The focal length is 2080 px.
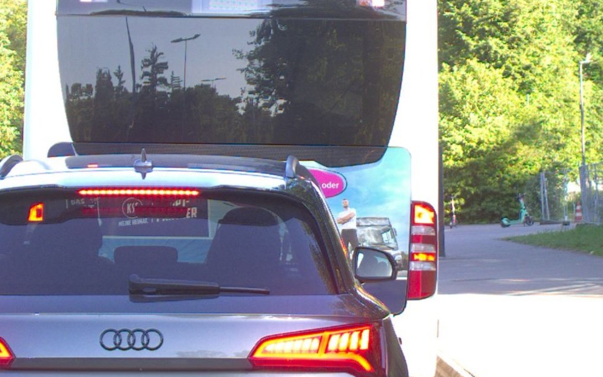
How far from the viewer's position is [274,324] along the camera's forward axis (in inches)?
261

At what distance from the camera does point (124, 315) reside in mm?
6598

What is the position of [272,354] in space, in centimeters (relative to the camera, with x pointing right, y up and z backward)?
(-9, -52, -654)

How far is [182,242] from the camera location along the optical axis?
21.8 ft

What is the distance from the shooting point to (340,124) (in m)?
12.3

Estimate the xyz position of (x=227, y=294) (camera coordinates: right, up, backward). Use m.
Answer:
(-0.23, -0.33, -6.55)

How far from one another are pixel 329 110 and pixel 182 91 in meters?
0.88

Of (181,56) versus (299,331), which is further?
(181,56)

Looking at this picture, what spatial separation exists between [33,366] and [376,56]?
239 inches

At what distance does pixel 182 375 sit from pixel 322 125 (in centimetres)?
591

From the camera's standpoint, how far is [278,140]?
40.6 ft

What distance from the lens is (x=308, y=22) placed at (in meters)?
12.4

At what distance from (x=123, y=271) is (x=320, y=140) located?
580cm

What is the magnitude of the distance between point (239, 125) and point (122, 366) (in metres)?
5.86

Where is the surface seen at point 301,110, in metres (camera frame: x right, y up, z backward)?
(0.00, 0.46, -12.39)

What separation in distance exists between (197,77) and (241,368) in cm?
590

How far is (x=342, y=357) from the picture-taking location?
6728mm

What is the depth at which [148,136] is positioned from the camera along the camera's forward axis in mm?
12326

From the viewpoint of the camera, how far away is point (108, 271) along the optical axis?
6599mm
